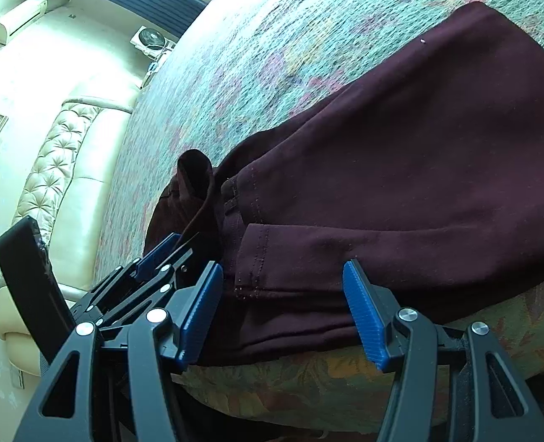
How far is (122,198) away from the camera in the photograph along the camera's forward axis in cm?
90.5

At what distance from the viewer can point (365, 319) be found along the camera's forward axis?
0.281 feet

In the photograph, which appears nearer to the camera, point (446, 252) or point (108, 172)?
point (446, 252)

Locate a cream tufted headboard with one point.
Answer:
(61, 164)

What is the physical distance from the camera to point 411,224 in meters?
0.122

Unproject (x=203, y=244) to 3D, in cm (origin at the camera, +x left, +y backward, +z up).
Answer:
(5.4, -19.9, -1.9)

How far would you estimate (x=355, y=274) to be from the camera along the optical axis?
0.105 meters

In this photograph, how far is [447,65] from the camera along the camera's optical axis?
4.18 inches

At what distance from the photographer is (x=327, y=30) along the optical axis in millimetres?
229

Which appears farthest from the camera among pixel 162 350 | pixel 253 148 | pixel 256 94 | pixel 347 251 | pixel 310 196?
pixel 256 94

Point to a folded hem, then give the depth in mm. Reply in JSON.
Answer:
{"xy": [253, 259], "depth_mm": 184}

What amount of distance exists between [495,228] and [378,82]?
112 millimetres

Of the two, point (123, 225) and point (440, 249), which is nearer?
point (440, 249)

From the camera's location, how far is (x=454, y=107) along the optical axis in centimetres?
10.7

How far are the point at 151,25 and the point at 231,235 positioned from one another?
3.305 meters

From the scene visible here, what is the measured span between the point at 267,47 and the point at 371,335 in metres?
0.388

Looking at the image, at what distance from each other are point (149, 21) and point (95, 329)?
339.2cm

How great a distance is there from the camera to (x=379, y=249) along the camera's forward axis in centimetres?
12.9

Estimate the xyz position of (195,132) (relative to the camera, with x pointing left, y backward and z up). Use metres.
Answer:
(0.137, -0.426, 0.154)
